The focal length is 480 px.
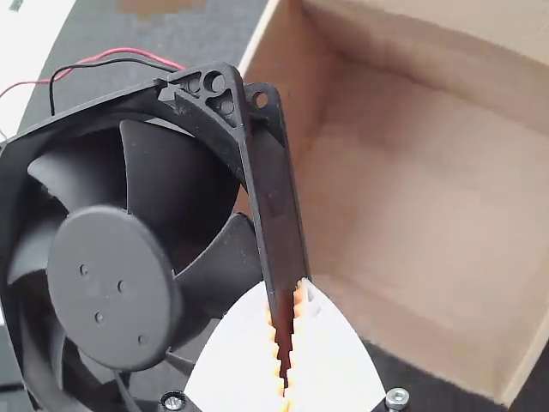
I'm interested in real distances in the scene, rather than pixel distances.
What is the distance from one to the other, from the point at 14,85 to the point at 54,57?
84 mm

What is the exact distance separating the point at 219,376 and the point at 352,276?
178 mm

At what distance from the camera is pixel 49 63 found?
18.09 inches

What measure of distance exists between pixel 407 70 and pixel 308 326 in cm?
18.7

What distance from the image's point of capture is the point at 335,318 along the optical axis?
0.13m

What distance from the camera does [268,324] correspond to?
0.428 ft

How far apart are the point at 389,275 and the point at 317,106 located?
115 mm

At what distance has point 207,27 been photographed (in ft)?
1.16

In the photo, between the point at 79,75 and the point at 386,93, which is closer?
the point at 386,93

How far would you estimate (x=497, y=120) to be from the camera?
249mm

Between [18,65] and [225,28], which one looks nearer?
[225,28]

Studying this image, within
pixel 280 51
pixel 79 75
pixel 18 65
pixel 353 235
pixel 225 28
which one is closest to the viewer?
pixel 280 51

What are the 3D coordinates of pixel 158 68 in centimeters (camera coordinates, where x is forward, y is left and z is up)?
(36.8, 10.3, 12.4)

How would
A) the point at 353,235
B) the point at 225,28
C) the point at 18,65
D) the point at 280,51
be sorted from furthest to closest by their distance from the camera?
the point at 18,65, the point at 225,28, the point at 353,235, the point at 280,51

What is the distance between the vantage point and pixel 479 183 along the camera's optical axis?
251 millimetres

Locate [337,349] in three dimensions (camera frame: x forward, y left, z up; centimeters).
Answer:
(11.9, -1.5, -3.5)

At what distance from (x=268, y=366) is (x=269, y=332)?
1.4 cm

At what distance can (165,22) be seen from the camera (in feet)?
1.24

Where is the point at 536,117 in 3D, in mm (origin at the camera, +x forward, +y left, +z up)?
(216, -139, 54)

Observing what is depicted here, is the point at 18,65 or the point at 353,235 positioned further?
the point at 18,65

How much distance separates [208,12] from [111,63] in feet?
0.38

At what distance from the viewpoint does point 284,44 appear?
0.780ft

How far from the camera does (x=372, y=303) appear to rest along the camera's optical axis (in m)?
0.27
